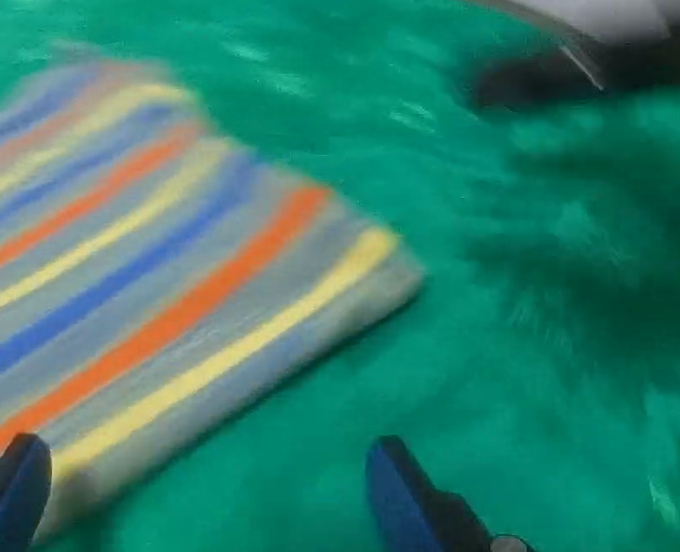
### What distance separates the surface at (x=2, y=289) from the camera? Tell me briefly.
16.7 cm.

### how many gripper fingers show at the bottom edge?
two

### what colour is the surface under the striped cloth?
green

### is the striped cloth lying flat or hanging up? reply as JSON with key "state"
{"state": "lying flat"}

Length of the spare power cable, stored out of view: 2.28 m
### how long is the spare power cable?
2.28 m

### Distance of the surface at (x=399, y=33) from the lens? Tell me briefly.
Close to 32.2 cm.

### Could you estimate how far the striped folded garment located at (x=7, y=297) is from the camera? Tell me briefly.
16.6 cm from the camera.

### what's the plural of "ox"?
oxen

